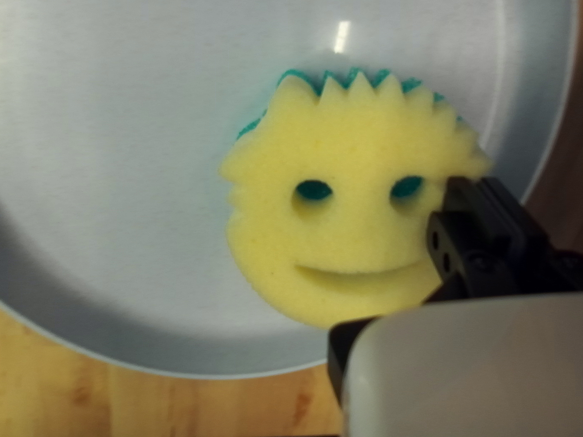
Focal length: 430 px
Checking the spot at <401, 412> against the sponge at <351, 153>, the one with less depth is the spot at <401, 412>.
The real-world distance between the sponge at <351, 153> and the plate at <99, 186> is approximately 11 cm.
In camera coordinates, the plate at <99, 186> has a depth of 18 cm.
